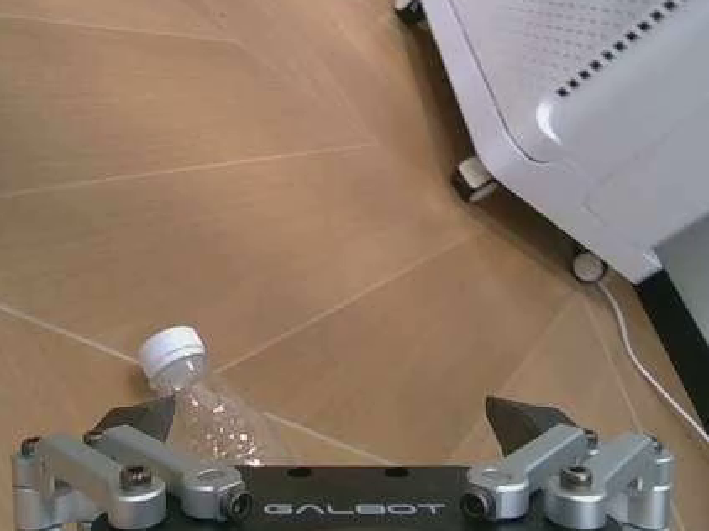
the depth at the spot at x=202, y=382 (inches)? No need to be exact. The camera sees the spot at x=202, y=382 at a depth of 15 inches.
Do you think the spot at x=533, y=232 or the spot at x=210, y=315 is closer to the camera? Of the spot at x=533, y=232 and the spot at x=210, y=315, the lower depth value goes to the spot at x=210, y=315.
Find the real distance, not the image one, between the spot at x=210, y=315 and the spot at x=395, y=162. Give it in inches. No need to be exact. The actual distance between the spot at x=210, y=315 and the spot at x=395, y=162 is close to 16 inches.
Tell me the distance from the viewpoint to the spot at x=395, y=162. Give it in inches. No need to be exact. By my estimate, the spot at x=395, y=162 is 30 inches from the camera.
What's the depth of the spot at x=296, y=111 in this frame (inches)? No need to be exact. The spot at x=296, y=111 lies at roughly 26 inches from the camera.
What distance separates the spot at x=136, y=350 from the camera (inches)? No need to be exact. By my estimate, the spot at x=136, y=350 is 14 inches from the camera.
